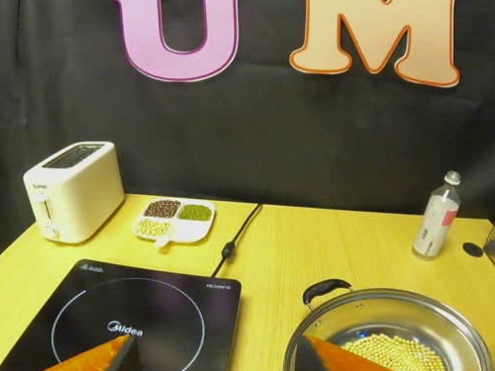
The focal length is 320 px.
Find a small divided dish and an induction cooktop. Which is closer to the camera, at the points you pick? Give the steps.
Small divided dish: pixel (175, 220), depth ≈ 65.0 cm
Induction cooktop: pixel (173, 344), depth ≈ 33.9 cm
Compare the depths: 33.9 < 65.0
Closer: induction cooktop
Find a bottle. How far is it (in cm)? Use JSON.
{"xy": [436, 217], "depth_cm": 47.2}
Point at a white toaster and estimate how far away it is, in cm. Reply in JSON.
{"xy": [72, 190], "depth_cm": 53.5}
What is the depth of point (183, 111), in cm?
65.2
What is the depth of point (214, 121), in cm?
64.9
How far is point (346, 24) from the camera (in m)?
0.46
